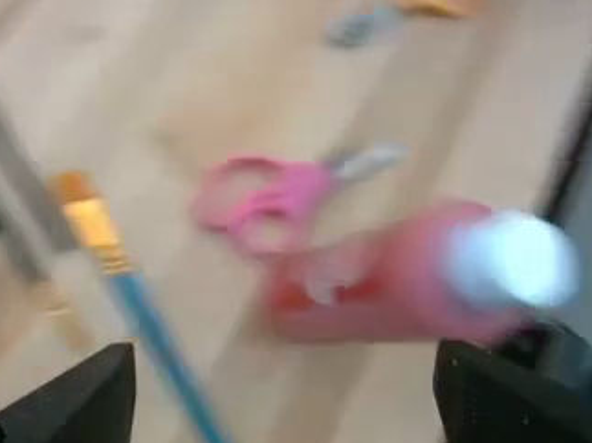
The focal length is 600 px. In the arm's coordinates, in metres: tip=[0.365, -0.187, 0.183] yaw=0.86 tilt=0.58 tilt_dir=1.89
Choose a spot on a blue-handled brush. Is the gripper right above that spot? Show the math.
Blue-handled brush: at (165, 357)
Spot straight below the gripper: (128, 354)
Error right in the image: about 0.018 m
Error up in the image: about -0.001 m
Image right, in the arm's axes = (cos(yaw), sin(yaw)) = (cos(0.86), sin(0.86)) = (0.652, 0.758)
Image up, in the arm's axes = (-sin(yaw), cos(yaw)) = (-0.758, 0.652)
Move = error right * image right + error up * image up = 0.018 * (0.652, 0.758) + (-0.001) * (-0.758, 0.652) = (0.012, 0.013) m
Goal = tip + move = (0.365, -0.187) + (0.012, 0.013) = (0.377, -0.174) m
Length of the move = sqrt(0.012^2 + 0.013^2) = 0.018 m
Lined up (within 0.02 m)? 0.018 < 0.02, so yes
